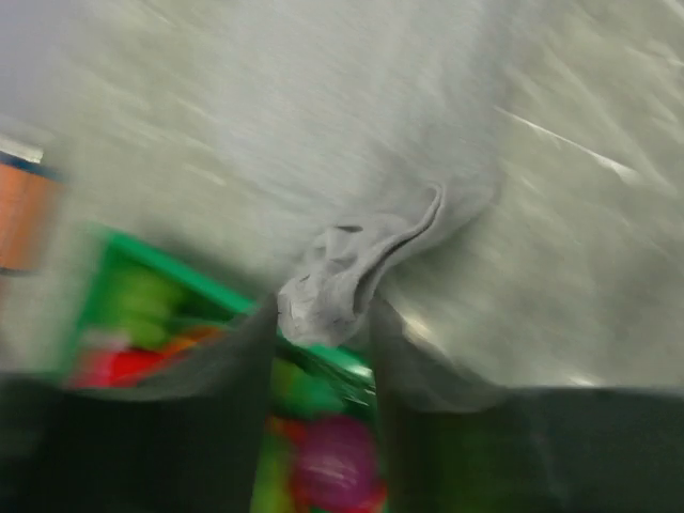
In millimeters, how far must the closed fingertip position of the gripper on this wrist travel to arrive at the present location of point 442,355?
210

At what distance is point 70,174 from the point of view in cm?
52.0

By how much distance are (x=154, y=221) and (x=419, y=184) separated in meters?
0.292

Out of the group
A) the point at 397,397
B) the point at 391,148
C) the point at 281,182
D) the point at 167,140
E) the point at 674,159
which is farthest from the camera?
the point at 167,140

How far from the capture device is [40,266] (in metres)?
0.519

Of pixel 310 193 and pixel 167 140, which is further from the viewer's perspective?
pixel 167 140

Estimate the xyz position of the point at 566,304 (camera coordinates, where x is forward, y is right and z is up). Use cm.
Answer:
(30.3, 16.5, -3.3)

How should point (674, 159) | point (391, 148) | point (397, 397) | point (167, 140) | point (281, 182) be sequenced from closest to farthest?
point (397, 397) < point (674, 159) < point (391, 148) < point (281, 182) < point (167, 140)

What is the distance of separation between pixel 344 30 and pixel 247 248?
9.03 inches

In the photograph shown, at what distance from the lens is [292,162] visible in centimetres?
40.2

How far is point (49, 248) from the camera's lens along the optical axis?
517 millimetres

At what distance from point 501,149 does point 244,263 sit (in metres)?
0.253

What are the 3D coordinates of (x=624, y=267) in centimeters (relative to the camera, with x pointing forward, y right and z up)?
(29.3, 20.1, -0.6)

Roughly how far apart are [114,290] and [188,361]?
36.3 cm

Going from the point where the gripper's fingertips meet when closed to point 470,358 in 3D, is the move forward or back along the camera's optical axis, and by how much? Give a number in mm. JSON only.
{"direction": "forward", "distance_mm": 173}

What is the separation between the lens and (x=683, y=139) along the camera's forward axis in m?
0.289

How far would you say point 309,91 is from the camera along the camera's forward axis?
40.5 cm

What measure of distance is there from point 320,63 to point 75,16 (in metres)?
0.330

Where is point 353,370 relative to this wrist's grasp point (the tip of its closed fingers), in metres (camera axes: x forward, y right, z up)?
(0.146, 0.015, -0.061)

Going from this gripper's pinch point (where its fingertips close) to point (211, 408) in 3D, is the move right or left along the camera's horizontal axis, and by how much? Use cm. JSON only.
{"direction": "left", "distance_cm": 1.7}

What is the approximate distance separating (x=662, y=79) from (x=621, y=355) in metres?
0.199

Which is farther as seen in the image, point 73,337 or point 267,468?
point 73,337

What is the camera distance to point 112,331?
1.266 feet

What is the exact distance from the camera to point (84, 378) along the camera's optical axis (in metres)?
0.381

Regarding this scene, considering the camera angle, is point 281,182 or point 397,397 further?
point 281,182

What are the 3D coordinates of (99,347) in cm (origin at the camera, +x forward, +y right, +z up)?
(38.5, -22.3, -8.2)

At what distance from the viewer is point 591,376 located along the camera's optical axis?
29.2cm
